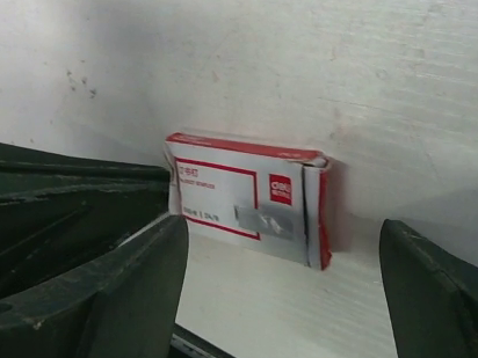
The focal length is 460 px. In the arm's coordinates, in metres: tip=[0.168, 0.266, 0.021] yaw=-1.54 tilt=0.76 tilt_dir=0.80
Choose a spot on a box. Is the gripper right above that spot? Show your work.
Box: pixel (252, 195)
Going straight down, the gripper lands at: (297, 217)
Offset right in the picture ≈ -0.018 m
Offset up in the picture ≈ 0.005 m
Picture right, in the arm's axes = (cos(yaw), sin(yaw)) = (cos(-1.54), sin(-1.54)) = (0.031, -1.000)
Picture up, in the arm's axes = (-sin(yaw), cos(yaw)) = (1.000, 0.031)
Move = offset right × picture right + offset up × picture up = -0.018 × (0.031, -1.000) + 0.005 × (1.000, 0.031) = (0.004, 0.018) m
Target = tip + move = (0.168, 0.266) + (0.004, 0.018) = (0.172, 0.284) m
Length of the move = √(0.004² + 0.018²) = 0.018 m
Lined up (within 0.02 m)? 0.018 < 0.02, so yes
